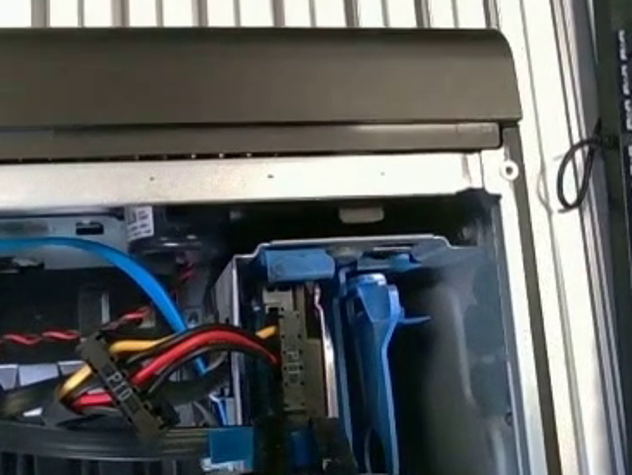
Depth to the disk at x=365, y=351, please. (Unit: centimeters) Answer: 20.9 cm.
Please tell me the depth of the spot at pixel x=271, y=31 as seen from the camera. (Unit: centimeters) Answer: 17.6 cm.
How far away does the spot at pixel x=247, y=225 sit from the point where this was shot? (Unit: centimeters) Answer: 18.5 cm.
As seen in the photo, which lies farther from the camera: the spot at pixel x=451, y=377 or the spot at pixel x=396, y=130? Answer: The spot at pixel x=451, y=377.
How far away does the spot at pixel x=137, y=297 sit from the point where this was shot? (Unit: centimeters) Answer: 21.6 cm.
